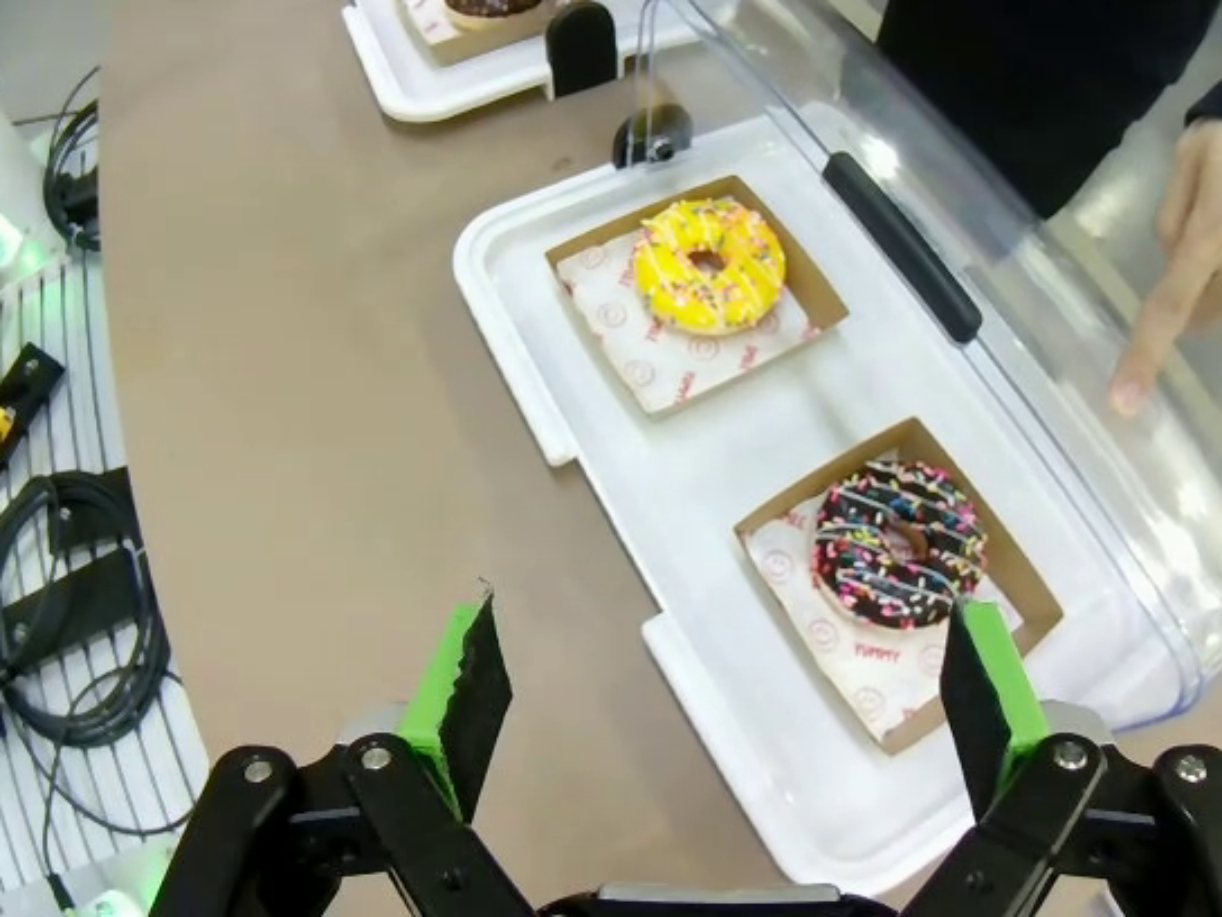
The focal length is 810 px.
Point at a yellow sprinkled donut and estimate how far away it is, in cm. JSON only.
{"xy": [708, 255], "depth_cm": 49.9}
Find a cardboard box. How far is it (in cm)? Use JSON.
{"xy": [881, 670], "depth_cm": 41.6}
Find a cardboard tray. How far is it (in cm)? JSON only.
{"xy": [908, 439], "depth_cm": 45.6}
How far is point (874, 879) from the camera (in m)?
0.344
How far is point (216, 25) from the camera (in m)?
0.624
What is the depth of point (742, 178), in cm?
52.4
